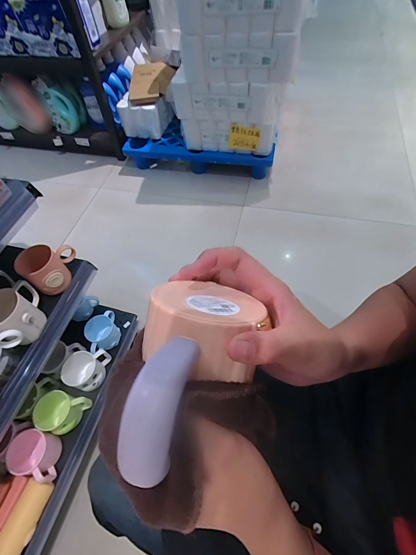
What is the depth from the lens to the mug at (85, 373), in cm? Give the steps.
Edge pixels: (60, 372), (106, 372)
Actual span across the line of sight ≈ 13.1 cm
Apparent span = 106 − 60 = 46 px
Focal length ≈ 280 px
Distance from the camera = focal length × actual span ÷ apparent span = 280 × 13.1 ÷ 46 = 79.7 cm
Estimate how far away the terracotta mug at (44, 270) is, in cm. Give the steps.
Edge pixels: (15, 259), (74, 259)
Actual span across the line of sight ≈ 13.1 cm
Apparent span = 74 − 15 = 59 px
Distance from the camera = focal length × actual span ÷ apparent span = 280 × 13.1 ÷ 59 = 62.2 cm
